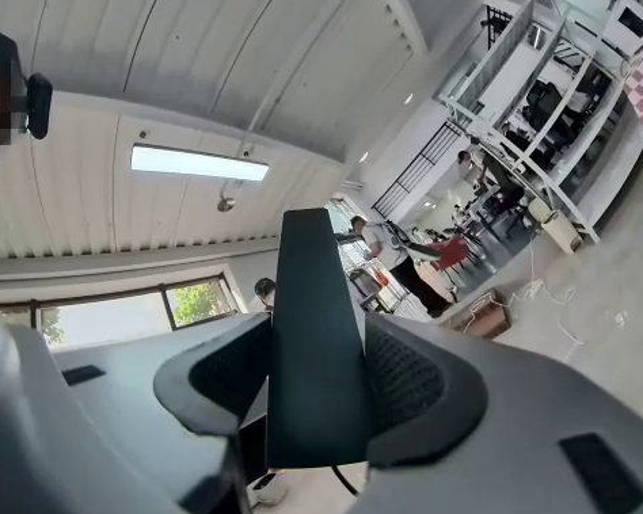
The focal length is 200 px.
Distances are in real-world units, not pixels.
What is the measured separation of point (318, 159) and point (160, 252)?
2.349 metres

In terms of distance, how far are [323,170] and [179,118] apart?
2146 millimetres

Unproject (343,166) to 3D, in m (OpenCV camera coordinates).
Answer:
(0.337, -1.333, 2.813)

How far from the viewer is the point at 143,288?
2.178 meters

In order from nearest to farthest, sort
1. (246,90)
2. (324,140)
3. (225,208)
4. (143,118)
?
(143,118)
(246,90)
(225,208)
(324,140)

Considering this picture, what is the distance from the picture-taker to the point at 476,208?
299.9cm

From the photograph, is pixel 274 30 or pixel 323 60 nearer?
pixel 274 30

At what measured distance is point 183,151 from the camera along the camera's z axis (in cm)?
118.9

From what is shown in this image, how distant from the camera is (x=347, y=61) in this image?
1545 millimetres

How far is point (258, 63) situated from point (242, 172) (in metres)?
0.967

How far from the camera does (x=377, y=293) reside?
4.188 meters

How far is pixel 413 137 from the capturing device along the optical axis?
18.128 feet

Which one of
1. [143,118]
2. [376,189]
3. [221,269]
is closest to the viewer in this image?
[143,118]

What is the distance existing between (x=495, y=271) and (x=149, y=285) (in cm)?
419.6

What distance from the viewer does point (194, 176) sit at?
1761 mm

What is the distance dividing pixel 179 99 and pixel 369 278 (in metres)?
4.277

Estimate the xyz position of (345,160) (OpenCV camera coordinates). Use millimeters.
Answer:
(357, -1411, 2786)

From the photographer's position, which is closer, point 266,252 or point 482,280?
point 482,280

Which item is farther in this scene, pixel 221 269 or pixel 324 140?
pixel 221 269

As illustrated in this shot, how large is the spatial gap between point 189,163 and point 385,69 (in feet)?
8.279

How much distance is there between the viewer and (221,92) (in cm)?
122.6

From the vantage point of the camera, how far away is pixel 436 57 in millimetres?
1668

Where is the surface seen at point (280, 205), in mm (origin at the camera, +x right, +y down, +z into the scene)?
(-648, -792, 3075)
